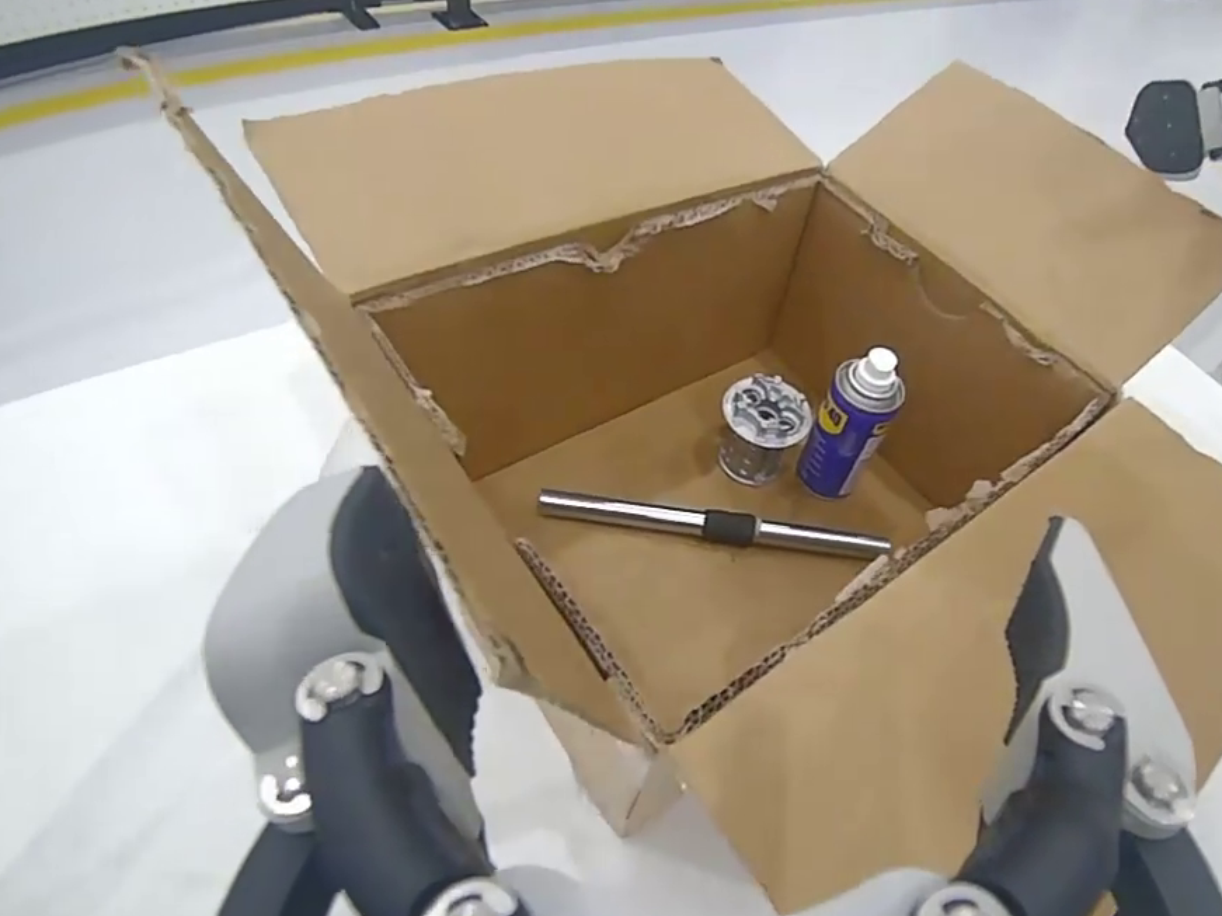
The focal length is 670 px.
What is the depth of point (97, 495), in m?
0.38
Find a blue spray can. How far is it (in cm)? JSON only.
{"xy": [864, 397], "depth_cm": 39.5}
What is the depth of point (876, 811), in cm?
19.9
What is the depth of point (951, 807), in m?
0.20
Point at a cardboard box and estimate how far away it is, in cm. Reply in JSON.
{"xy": [547, 274], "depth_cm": 35.3}
